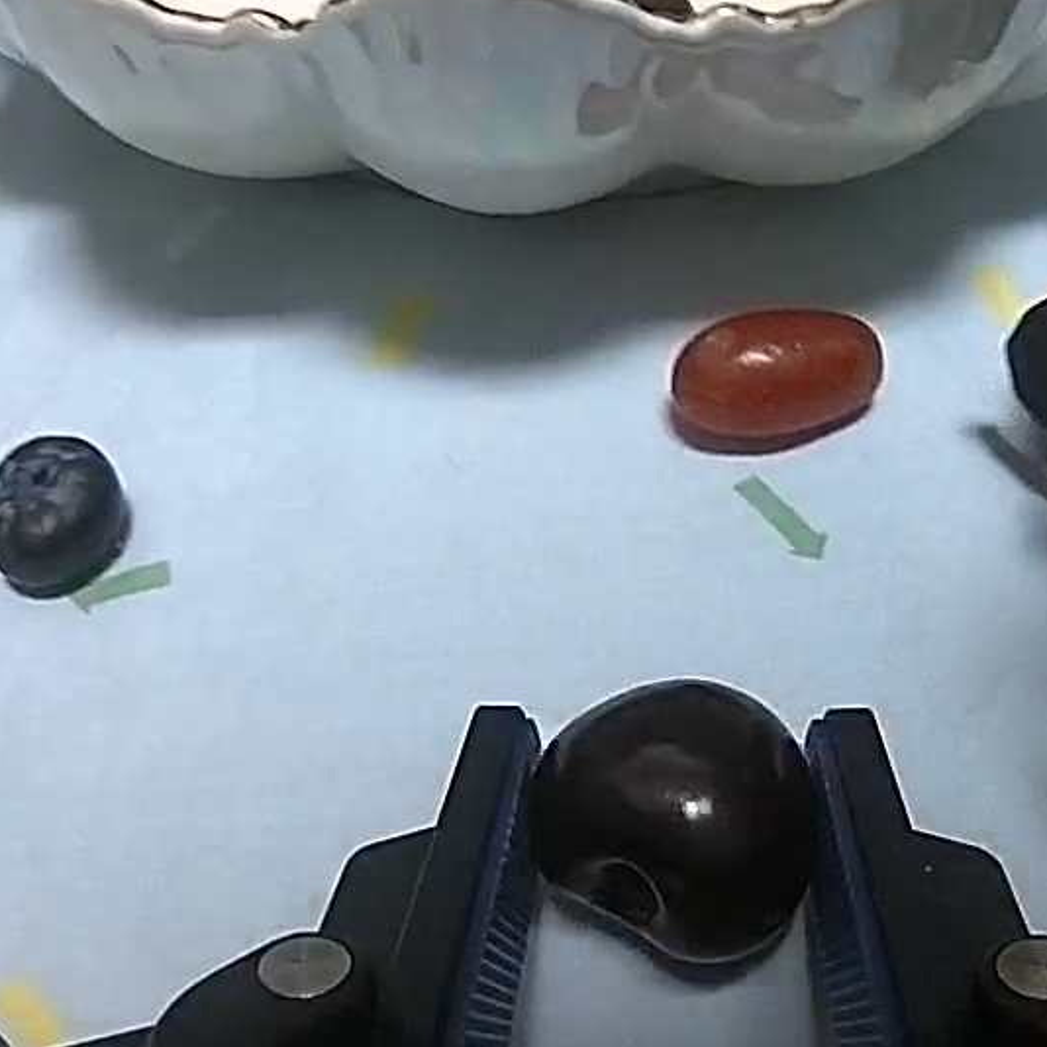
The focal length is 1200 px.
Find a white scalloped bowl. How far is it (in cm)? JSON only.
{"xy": [216, 67], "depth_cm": 14.0}
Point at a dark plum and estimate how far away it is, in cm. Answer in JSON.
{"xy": [671, 842], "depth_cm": 10.2}
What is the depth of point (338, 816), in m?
0.13
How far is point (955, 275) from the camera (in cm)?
19.4
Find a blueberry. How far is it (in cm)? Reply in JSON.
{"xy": [59, 512], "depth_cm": 14.5}
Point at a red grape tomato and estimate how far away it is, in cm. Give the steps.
Position in the image: (775, 375)
Opposite edges: (671, 375), (883, 375)
Span in the image = 883 − 671 = 212 px
Physical span ≈ 3.0 cm
Distance = focal length × physical span ÷ span in the image = 1200 × 3.0 ÷ 212 = 17.0 cm
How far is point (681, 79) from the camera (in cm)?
14.2
